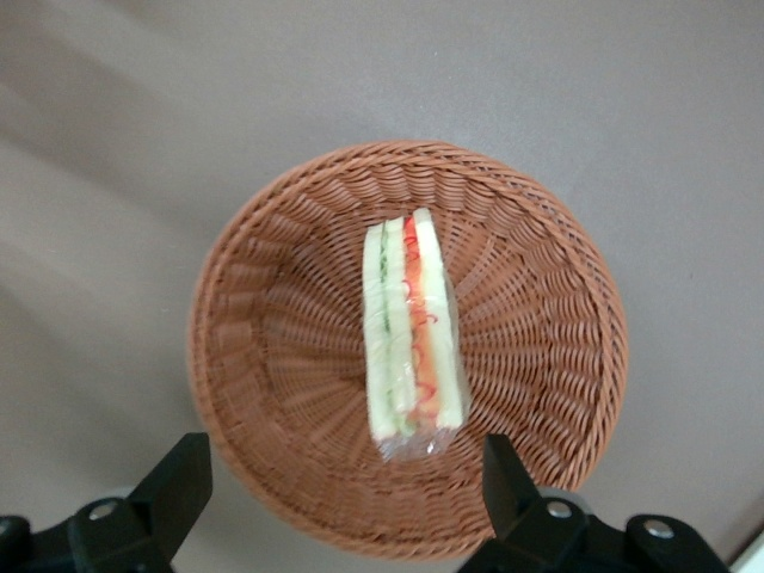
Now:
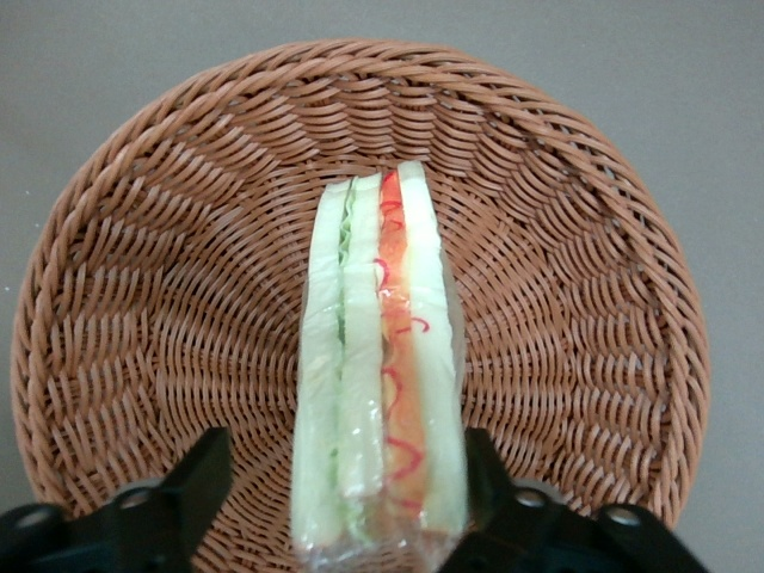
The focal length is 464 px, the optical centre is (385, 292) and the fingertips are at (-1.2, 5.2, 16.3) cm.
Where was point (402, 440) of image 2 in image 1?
[425, 382]
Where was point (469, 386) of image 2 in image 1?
[475, 351]
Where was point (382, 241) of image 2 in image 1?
[406, 268]
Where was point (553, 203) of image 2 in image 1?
[518, 227]
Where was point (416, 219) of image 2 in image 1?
[426, 251]
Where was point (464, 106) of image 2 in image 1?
[452, 175]
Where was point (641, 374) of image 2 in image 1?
[585, 336]
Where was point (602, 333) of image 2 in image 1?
[562, 309]
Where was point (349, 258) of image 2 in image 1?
[387, 280]
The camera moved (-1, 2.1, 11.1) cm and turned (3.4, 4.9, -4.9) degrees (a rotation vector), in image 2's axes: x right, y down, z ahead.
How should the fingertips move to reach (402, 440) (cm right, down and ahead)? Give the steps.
In image 1: (425, 382)
Lens distortion: small
With the camera's turn undone = (425, 382) rotated by (-3.4, -4.9, 4.9) degrees = (376, 412)
Disparity in y = 412 - 440 = -28 px
Pixels from centre = 412 - 292 = 120 px
Depth = (focal length * move down - pixels from centre * move ahead) / disparity = (464 * 2.1 - 120 * 11.1) / (-28) = (974.4 - 1332) / (-28) = -357.6 / (-28) = 12.8 cm
Right of the camera = (x - centre x) * depth / focal length = (402 - 385) * 12.8 / 464 = 0.5 cm
Down from the camera = (y - centre y) * depth / focal length = (440 - 292) * 12.8 / 464 = 4.1 cm
From the fingertips = (right, down, depth) - fingertips = (0.5, 4.1, 12.8) - (-1.2, 5.2, 16.3) = (1.7, -1.1, -3.5) cm
Between the fingers? maybe
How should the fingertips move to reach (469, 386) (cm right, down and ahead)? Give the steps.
In image 1: (475, 351)
Lens distortion: small
With the camera's turn undone = (475, 351) rotated by (-3.4, -4.9, 4.9) degrees = (429, 384)
Disparity in x = 429 - 469 = -40 px
Pixels from centre = 429 - 385 = 44 px
Depth = (focal length * move right - pixels from centre * move ahead) / disparity = (464 * (-1) - 44 * 11.1) / (-40) = (-464 - 488.4) / (-40) = -952.4 / (-40) = 23.8 cm
Right of the camera = (x - centre x) * depth / focal length = (469 - 385) * 23.8 / 464 = 4.3 cm
Down from the camera = (y - centre y) * depth / focal length = (386 - 292) * 23.8 / 464 = 4.8 cm
From the fingertips = (right, down, depth) - fingertips = (4.3, 4.8, 23.8) - (-1.2, 5.2, 16.3) = (5.5, -0.4, 7.5) cm
Between the fingers? no
